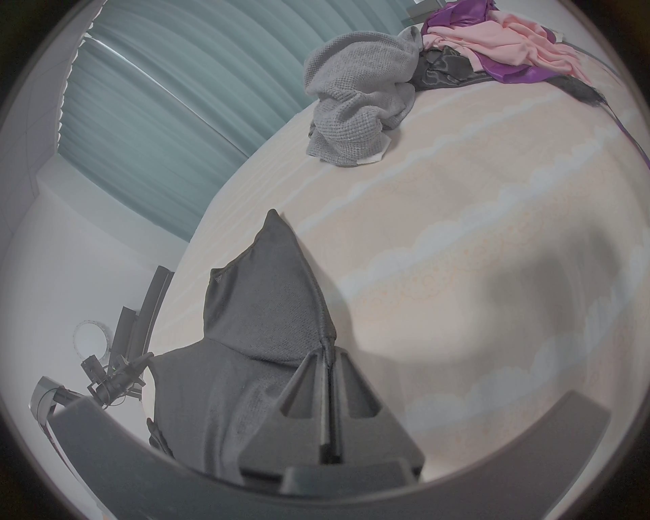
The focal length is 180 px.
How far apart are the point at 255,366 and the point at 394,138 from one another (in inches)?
9.65

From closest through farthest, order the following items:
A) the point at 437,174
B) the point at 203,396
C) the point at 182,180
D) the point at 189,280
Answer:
the point at 437,174 < the point at 203,396 < the point at 189,280 < the point at 182,180

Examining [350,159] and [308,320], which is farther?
[350,159]

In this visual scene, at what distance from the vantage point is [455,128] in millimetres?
109

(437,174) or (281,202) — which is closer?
(437,174)

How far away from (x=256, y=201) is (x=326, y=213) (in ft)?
0.694

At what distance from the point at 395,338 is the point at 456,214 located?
76 mm

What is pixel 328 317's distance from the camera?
0.100 m

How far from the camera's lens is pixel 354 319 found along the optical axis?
96mm

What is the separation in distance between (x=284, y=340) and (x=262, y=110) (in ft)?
4.684

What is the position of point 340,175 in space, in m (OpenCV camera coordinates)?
(0.016, -0.089, 0.175)

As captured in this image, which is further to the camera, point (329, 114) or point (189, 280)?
point (189, 280)

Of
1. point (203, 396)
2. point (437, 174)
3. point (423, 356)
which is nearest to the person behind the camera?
point (423, 356)

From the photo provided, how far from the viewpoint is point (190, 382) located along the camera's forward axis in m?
0.161

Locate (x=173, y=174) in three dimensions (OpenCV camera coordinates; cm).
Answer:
(-140.6, -79.0, 121.0)

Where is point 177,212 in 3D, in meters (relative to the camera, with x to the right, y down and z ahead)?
(-1.664, -0.534, 1.590)

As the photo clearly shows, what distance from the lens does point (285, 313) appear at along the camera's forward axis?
4.72 inches

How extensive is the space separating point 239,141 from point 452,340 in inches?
61.69

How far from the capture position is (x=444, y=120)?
121 millimetres

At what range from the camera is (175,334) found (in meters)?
0.307

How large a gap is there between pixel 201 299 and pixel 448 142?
0.396 metres

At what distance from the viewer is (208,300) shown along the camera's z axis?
206mm

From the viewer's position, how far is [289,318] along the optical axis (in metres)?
0.115
